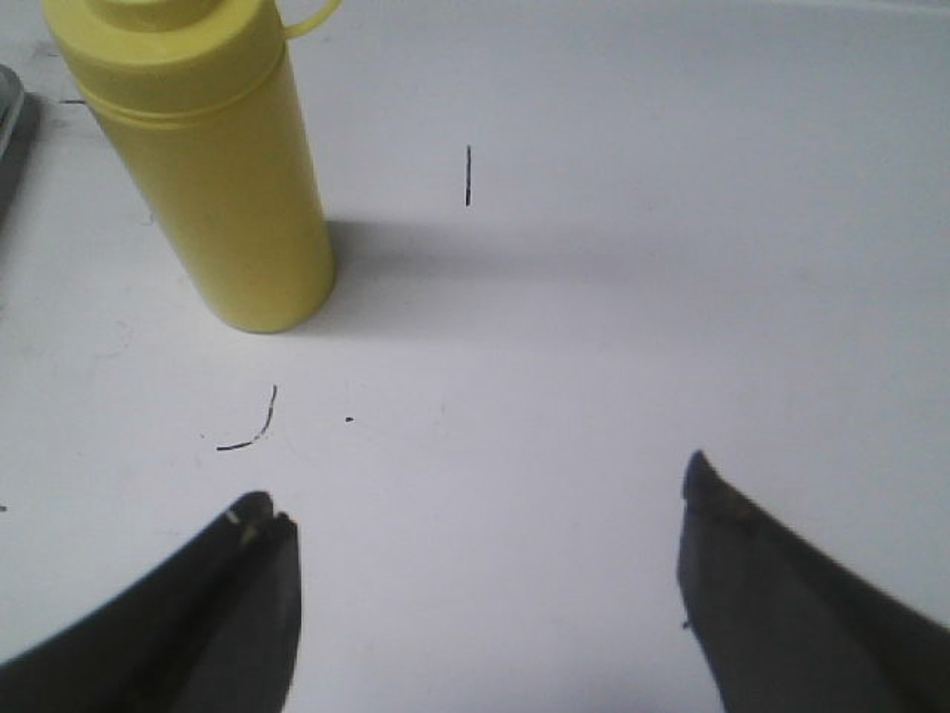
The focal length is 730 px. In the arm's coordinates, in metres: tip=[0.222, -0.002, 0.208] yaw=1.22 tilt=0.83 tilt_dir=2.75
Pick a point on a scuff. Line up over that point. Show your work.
Scuff: at (269, 418)
Where the gripper would land: (467, 648)
Error right in the picture ≈ -0.089 m
Error up in the picture ≈ 0.096 m
Picture right, in the arm's axes = (cos(yaw), sin(yaw)) = (cos(1.22), sin(1.22)) = (0.344, 0.939)
Picture up, in the arm's axes = (-sin(yaw), cos(yaw)) = (-0.939, 0.344)
Move = error right × picture right + error up × picture up = -0.089 × (0.344, 0.939) + 0.096 × (-0.939, 0.344) = (-0.121, -0.051) m
New position = tip + move = (0.222, -0.002) + (-0.121, -0.051) = (0.101, -0.053) m
Distance to move = √((-0.121)² + (-0.051)²) = 0.131 m
Lined up before moving (within 0.02 m)? 0.131 ≥ 0.02, so no
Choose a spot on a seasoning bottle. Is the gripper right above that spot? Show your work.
Seasoning bottle: at (208, 171)
Where the gripper would land: (467, 648)
Error right in the picture ≈ -0.083 m
Error up in the picture ≈ 0.130 m
Picture right, in the arm's axes = (cos(yaw), sin(yaw)) = (cos(1.22), sin(1.22)) = (0.344, 0.939)
Picture up, in the arm's axes = (-sin(yaw), cos(yaw)) = (-0.939, 0.344)
Move = error right × picture right + error up × picture up = -0.083 × (0.344, 0.939) + 0.130 × (-0.939, 0.344) = (-0.151, -0.033) m
New position = tip + move = (0.222, -0.002) + (-0.151, -0.033) = (0.071, -0.035) m
Distance to move = √((-0.151)² + (-0.033)²) = 0.155 m
Lined up (within 0.02 m)? 0.155 ≥ 0.02, so no
